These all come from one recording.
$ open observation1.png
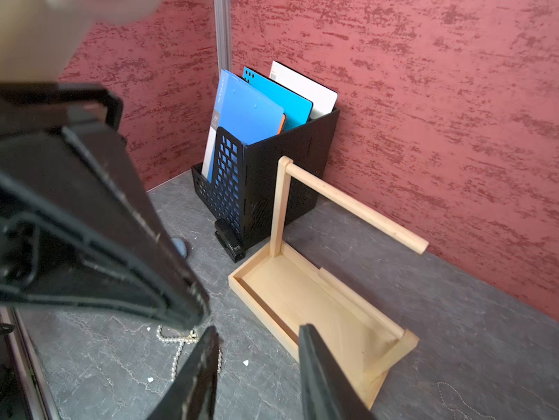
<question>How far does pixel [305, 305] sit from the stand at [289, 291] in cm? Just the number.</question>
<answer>4.1</answer>
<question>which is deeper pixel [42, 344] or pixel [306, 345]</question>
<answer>pixel [42, 344]</answer>
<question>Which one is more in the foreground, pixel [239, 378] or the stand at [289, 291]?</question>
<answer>pixel [239, 378]</answer>
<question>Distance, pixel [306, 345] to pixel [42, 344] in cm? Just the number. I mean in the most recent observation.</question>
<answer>55.8</answer>
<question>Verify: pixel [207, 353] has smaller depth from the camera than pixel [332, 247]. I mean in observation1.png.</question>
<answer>Yes.</answer>
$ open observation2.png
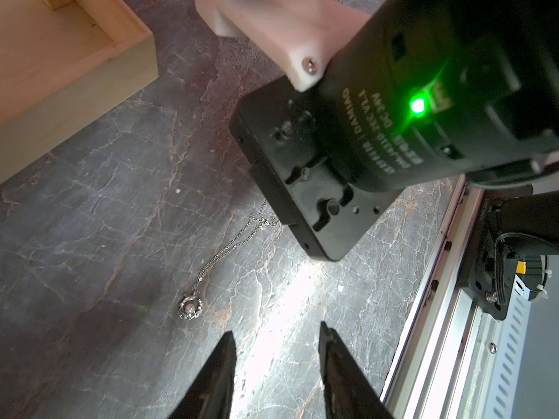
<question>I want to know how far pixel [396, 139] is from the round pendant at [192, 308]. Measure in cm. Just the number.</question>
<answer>15.1</answer>
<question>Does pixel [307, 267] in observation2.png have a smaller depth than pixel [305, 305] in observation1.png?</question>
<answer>Yes.</answer>
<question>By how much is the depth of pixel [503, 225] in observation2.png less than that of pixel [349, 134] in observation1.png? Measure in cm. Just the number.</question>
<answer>35.7</answer>
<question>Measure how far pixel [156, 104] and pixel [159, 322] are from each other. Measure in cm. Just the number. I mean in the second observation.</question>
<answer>13.9</answer>
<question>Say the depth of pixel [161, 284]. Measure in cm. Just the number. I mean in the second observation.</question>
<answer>15.3</answer>
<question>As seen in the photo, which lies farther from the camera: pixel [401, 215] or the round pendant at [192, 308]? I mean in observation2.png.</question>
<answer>pixel [401, 215]</answer>
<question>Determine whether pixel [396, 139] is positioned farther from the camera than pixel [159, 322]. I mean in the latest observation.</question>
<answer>No.</answer>
